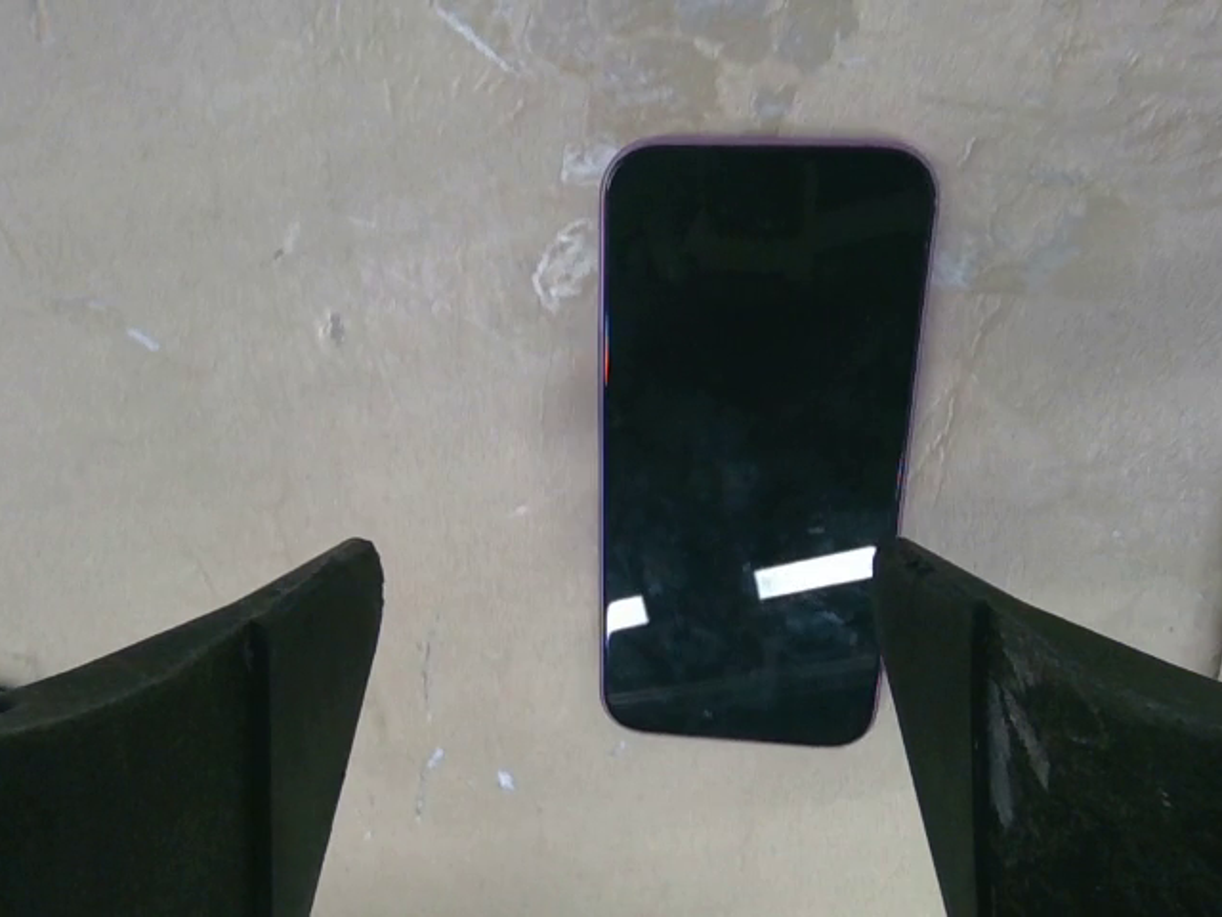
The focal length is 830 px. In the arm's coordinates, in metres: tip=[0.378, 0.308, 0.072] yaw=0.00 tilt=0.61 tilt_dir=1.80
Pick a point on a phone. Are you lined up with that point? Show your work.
Phone: pixel (758, 440)
Going straight down, the gripper lands at: (662, 472)
Gap right in the picture ≈ 0.022 m
Gap up in the picture ≈ 0.008 m
Picture right, in the arm's axes = (cos(yaw), sin(yaw)) = (cos(0.00), sin(0.00)) = (1.000, 0.000)
Picture up, in the arm's axes = (-sin(yaw), cos(yaw)) = (0.000, 1.000)
Move = gap right · picture right + gap up · picture up = 0.022 · (1.000, 0.000) + 0.008 · (0.000, 1.000) = (0.022, 0.008) m
Target = tip + move = (0.378, 0.308) + (0.022, 0.008) = (0.400, 0.316) m
Distance to move = √(0.022² + 0.008²) = 0.023 m
Lined up (within 0.02 m)? 0.023 ≥ 0.02, so no
